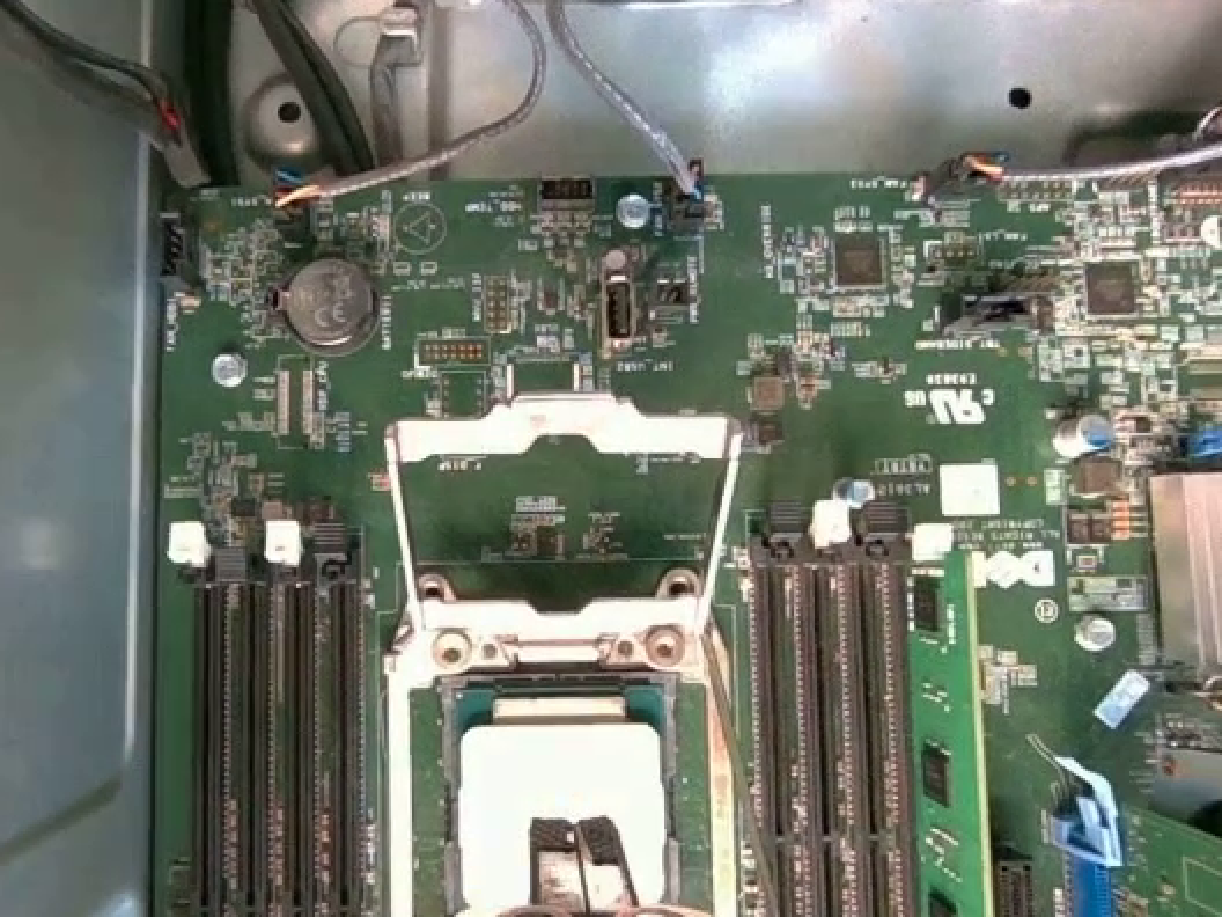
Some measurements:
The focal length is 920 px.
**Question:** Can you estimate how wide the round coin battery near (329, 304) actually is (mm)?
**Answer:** 21

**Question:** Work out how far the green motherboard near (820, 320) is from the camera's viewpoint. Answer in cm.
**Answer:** 21.1

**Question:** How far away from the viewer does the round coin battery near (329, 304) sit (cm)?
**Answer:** 20.6

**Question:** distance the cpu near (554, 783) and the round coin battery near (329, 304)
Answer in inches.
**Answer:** 4.6

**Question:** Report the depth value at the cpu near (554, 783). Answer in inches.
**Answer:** 7.6

